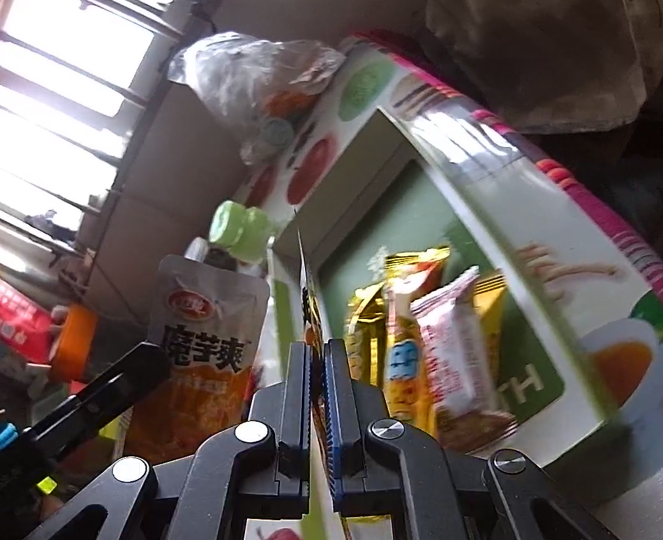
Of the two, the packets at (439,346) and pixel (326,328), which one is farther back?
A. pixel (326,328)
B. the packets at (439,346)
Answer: A. pixel (326,328)
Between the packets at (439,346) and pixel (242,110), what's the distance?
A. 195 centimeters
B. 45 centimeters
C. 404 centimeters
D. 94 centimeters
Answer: B. 45 centimeters
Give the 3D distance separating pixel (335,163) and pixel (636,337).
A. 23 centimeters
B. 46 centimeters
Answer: A. 23 centimeters
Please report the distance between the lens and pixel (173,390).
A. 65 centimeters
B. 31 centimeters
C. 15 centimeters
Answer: C. 15 centimeters
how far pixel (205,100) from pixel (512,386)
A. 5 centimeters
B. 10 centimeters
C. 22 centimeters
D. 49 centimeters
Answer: D. 49 centimeters
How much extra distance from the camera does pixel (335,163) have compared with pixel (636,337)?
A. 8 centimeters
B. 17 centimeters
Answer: B. 17 centimeters
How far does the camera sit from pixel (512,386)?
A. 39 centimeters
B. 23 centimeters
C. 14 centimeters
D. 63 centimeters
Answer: C. 14 centimeters
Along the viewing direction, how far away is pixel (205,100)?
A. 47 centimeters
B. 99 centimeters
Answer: A. 47 centimeters
